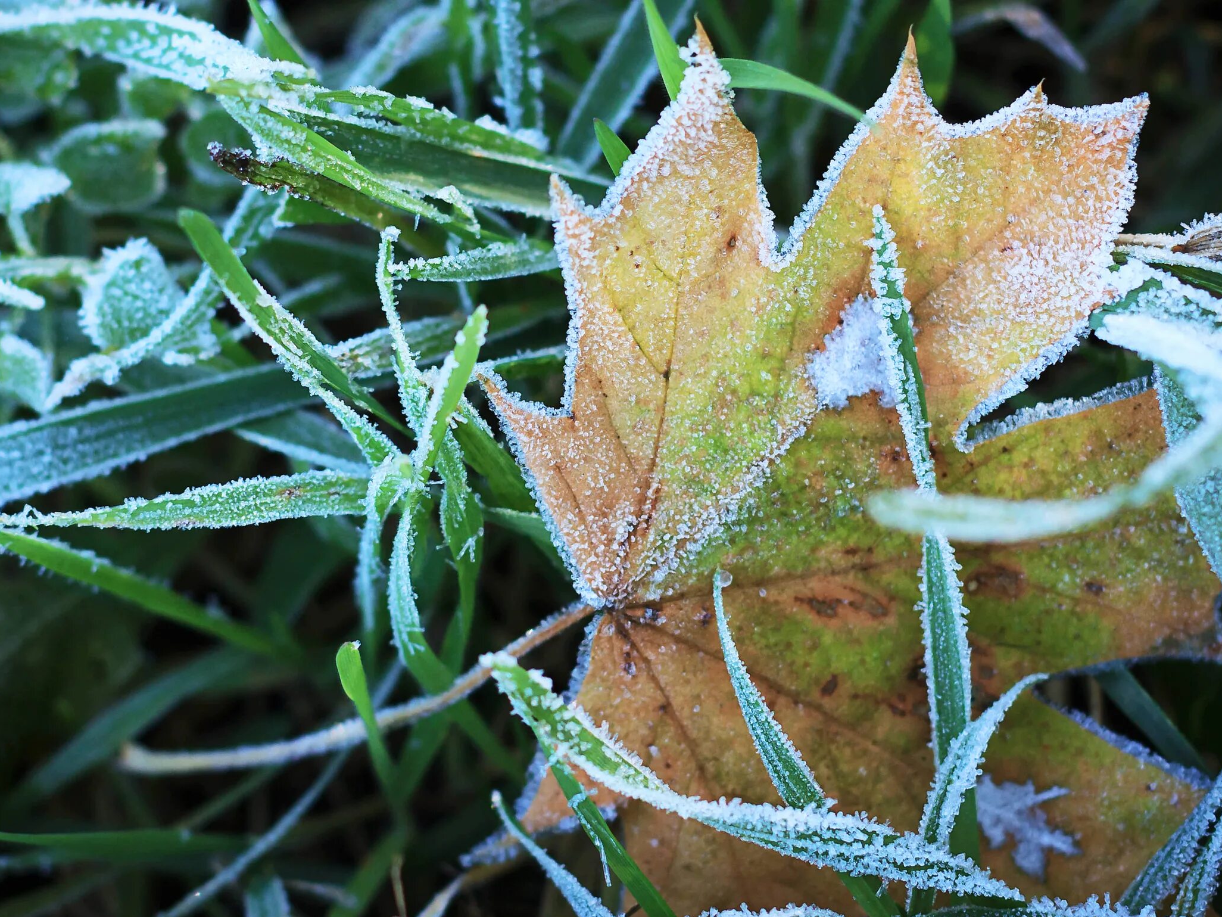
[request] Between the dry plant stem at pixel (344,729) and the frosty green foliage at pixel (737,814), what's closest to the camera?
[reply] frosty green foliage
[request] Pixel (86,650) or the curved blade of grass at pixel (28,462): which one is nearer the camera?
[reply] curved blade of grass at pixel (28,462)
[request] Determine the distance from the dry plant stem at pixel (344,729) to the frosty green foliage at pixel (737,814). Measure in cm. Digits only.
[reply] 5.3
[request] How much more depth does pixel (105,434) have than pixel (747,353) (cm)? Digits only.
[reply] 2.3
[request] Give me the depth of the green grass blade at pixel (17,546). Measure in cm. Digits only.
[reply] 15.1
[request] please estimate depth for pixel (812,568)
Measure in cm. Digits only.
[reply] 15.0
[request] how far is it pixel (747,353) to the curved blade of grass at pixel (28,462)
Measure in cm. Digits only.
[reply] 8.9
